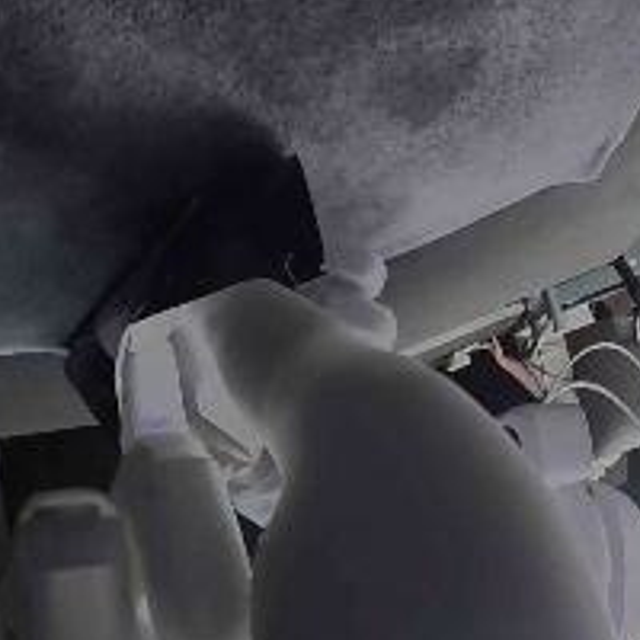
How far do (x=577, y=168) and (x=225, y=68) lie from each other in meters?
0.21

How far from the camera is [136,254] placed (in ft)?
0.50

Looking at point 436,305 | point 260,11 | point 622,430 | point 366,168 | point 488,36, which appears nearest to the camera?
point 260,11

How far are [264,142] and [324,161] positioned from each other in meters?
0.03

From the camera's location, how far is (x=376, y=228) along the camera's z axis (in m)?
0.22

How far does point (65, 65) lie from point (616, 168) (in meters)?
0.30

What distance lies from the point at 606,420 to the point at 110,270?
146.4 centimetres

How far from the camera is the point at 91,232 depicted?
0.13 m

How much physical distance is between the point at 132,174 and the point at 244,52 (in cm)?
4.4

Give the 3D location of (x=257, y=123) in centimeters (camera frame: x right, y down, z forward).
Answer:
(-1.7, -4.7, 12.3)

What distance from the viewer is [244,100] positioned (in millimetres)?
114

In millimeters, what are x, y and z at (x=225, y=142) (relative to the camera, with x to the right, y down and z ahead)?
(-26, -43, 124)

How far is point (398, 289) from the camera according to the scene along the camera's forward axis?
0.35 meters

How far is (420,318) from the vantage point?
47.8 centimetres

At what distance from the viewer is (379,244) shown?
238mm

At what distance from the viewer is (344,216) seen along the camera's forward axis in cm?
19.5

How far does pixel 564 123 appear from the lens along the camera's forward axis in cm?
17.9

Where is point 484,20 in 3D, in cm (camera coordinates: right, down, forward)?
(4.8, -7.1, 11.5)

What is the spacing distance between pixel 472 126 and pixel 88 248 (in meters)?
0.15

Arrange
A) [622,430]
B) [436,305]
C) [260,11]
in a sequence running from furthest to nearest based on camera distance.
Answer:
[622,430] → [436,305] → [260,11]

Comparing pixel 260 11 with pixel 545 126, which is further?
pixel 545 126

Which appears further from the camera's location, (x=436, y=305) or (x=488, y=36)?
(x=436, y=305)
